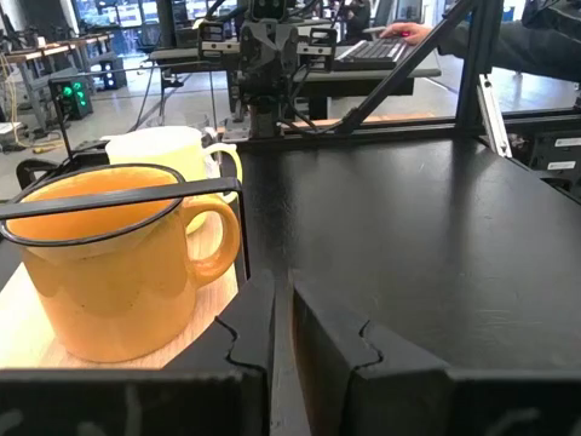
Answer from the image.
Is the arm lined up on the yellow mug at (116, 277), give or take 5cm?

No.

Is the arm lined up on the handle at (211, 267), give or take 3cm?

No.

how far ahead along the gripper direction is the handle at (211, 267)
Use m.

It's 0.162m.

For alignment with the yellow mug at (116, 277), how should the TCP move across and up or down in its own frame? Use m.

Move the gripper 0.083m left and 0.049m down.

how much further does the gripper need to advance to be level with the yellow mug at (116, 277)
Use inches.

The yellow mug at (116, 277) is 3.9in ahead.

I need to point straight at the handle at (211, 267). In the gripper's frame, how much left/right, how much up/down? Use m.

The gripper should go 0.036m left and 0.074m down.

